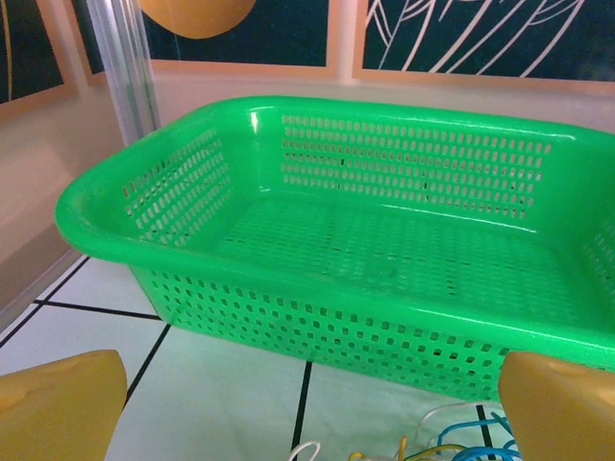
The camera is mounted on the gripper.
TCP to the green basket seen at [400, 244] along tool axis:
22.7 cm.
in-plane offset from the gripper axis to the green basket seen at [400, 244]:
Right: 8.0 cm, down: 8.6 cm.
